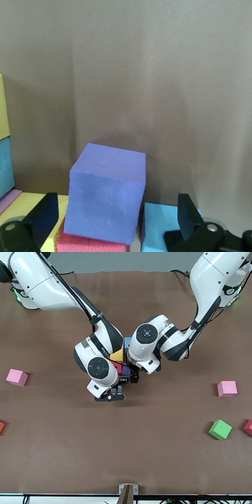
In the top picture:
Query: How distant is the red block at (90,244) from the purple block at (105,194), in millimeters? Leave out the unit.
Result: 50
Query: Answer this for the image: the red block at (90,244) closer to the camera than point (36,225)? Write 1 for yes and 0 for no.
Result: 0
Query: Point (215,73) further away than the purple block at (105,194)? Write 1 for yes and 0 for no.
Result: 1
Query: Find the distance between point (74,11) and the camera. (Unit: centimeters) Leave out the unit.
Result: 18
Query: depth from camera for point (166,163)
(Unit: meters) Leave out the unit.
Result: 0.21
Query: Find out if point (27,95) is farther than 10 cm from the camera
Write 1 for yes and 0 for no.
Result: 1
